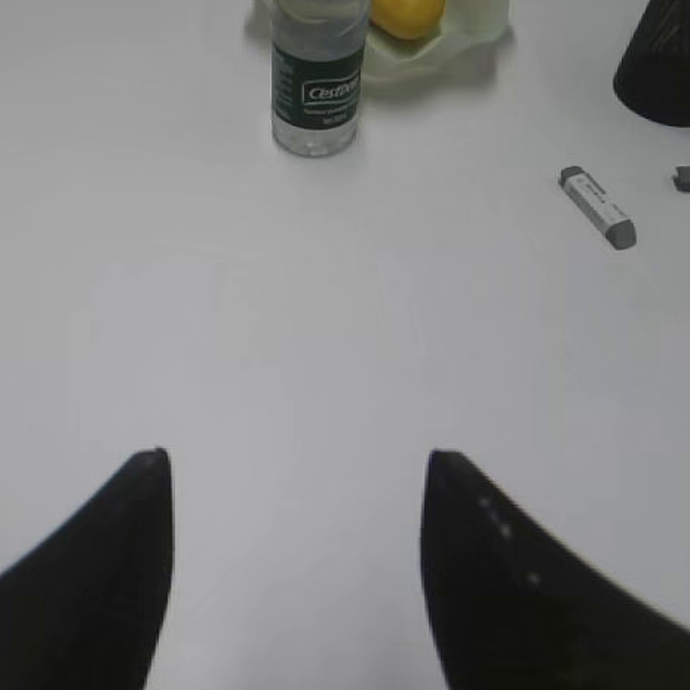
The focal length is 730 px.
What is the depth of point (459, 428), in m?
0.379
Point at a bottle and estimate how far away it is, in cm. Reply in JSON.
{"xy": [318, 14], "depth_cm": 41.9}
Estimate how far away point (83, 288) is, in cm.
42.5
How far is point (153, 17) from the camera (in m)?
0.589
